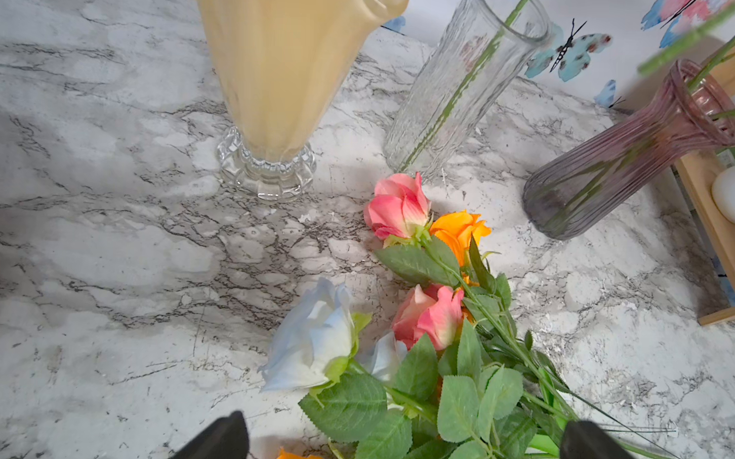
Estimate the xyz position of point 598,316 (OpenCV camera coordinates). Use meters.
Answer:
(0.308, 0.108, 0.419)

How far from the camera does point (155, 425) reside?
250 millimetres

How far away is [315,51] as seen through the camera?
19.7cm

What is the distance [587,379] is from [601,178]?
0.731 feet

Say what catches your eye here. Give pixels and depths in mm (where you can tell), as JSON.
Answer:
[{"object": "purple vase", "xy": [632, 149], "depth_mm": 329}, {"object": "yellow ruffled vase", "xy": [290, 47], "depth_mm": 194}, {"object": "clear ribbed vase", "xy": [465, 75]}]

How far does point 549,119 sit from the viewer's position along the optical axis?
0.564 metres

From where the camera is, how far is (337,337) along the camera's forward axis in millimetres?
218

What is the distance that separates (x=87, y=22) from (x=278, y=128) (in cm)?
24.2

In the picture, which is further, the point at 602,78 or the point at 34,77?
the point at 602,78

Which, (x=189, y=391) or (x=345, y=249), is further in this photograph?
(x=345, y=249)

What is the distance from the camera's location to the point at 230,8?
17.1 centimetres

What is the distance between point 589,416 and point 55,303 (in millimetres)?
505

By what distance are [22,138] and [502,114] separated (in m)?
0.541

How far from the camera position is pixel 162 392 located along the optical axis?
258 mm

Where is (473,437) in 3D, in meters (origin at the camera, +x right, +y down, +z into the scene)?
(0.074, 0.136, 0.226)

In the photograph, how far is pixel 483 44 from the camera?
0.867ft

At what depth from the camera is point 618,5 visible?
20.08 inches

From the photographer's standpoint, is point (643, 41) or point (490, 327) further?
point (643, 41)
